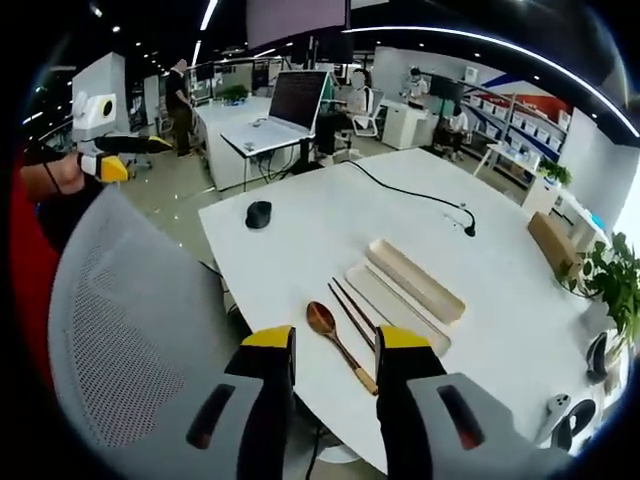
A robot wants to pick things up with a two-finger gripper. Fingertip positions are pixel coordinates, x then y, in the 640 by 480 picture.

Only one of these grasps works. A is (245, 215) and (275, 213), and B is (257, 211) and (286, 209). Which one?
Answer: A

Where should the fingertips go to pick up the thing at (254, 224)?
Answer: [[243, 215], [276, 214]]

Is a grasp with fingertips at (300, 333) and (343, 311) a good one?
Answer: Yes

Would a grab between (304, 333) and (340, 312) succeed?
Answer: Yes

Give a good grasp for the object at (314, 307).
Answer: [[302, 332], [343, 314]]

